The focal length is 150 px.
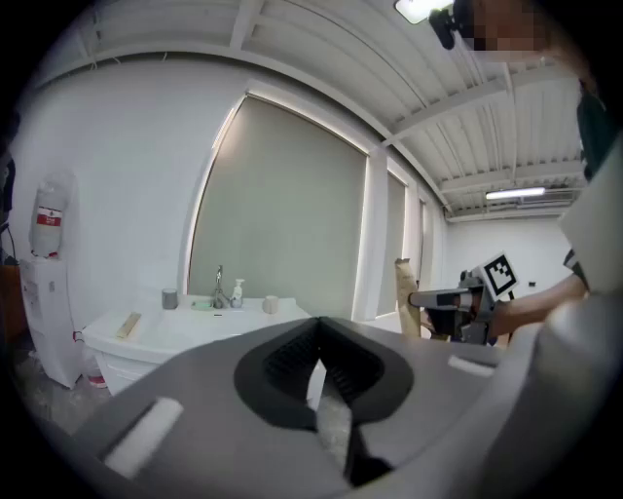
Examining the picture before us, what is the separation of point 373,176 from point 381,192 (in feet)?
0.72

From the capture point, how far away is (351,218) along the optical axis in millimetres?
1545

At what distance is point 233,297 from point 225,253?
33.0 cm

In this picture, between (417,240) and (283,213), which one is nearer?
(283,213)

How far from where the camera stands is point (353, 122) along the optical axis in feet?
4.43

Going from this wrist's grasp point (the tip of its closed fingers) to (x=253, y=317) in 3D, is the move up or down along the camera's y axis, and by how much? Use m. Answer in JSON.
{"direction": "down", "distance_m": 0.329}

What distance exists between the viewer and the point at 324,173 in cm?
136.6

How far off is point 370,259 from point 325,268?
1.718 feet

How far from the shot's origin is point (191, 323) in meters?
0.52

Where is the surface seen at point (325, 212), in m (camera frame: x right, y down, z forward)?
(0.117, -0.339, 1.365)

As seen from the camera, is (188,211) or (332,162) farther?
(332,162)

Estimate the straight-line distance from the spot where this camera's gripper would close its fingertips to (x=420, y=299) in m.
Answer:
0.21

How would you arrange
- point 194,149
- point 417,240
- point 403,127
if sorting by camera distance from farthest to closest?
1. point 417,240
2. point 403,127
3. point 194,149

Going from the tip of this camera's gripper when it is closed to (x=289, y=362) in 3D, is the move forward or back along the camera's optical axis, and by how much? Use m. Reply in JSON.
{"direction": "back", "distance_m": 0.044}

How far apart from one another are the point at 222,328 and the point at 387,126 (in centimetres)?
242.6

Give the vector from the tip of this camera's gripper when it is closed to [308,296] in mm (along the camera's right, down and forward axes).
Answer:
(-54, 373, 1148)

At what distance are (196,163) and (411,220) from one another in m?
2.73

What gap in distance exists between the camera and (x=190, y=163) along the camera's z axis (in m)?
0.66

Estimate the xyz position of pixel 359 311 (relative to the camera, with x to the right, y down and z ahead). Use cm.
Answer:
(50.9, 69.1, 149.9)

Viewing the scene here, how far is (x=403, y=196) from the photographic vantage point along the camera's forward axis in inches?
85.55

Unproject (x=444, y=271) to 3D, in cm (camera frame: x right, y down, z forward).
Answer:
(318.3, 55.6, 284.5)

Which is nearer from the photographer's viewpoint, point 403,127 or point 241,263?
point 241,263

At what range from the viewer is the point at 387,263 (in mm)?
1881

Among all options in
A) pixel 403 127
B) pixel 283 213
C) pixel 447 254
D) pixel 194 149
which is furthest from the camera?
pixel 447 254

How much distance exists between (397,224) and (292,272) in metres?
1.77

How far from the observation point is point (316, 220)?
4.303 ft

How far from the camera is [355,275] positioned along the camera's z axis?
5.155 ft
